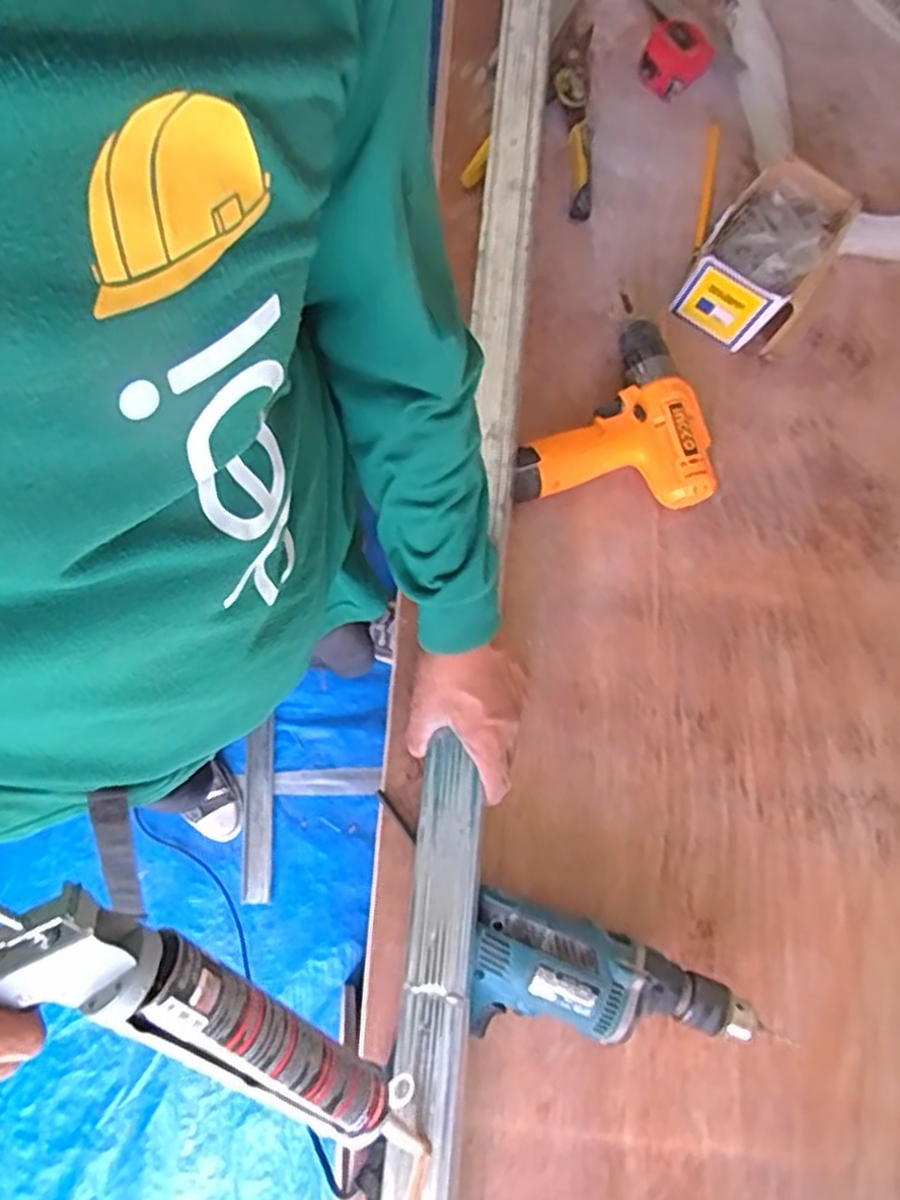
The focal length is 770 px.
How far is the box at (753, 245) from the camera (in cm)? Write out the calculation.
Opposite edges: (819, 171), (716, 342)
Actual size ≈ 19.5 cm
Size in the image = √((819 - 716)² + (342 - 171)²) = 200 px
Depth = focal length · actual size / size in the image = 770 · 19.5 / 200 = 75.1 cm
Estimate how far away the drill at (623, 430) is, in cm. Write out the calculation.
Opposite edges: (625, 295), (516, 504)
Actual size ≈ 22.6 cm
Size in the image = √((625 - 516)² + (504 - 295)²) = 236 px
Depth = focal length · actual size / size in the image = 770 · 22.6 / 236 = 73.7 cm
